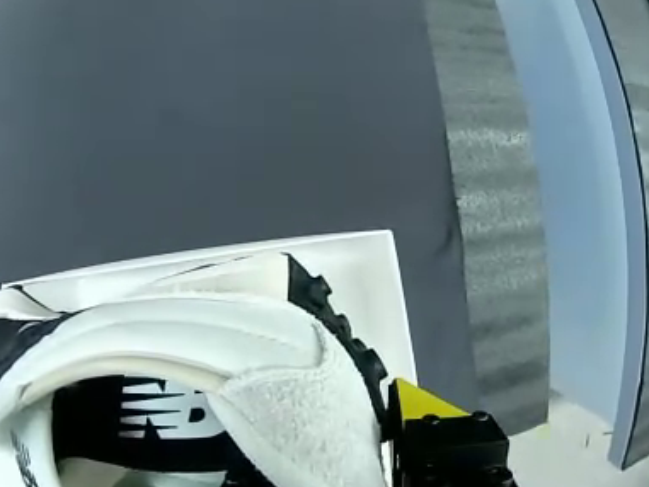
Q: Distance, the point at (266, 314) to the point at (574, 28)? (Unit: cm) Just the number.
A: 78.5
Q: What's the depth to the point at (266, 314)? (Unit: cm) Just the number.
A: 9.6
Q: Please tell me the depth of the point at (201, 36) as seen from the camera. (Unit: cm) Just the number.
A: 38.6
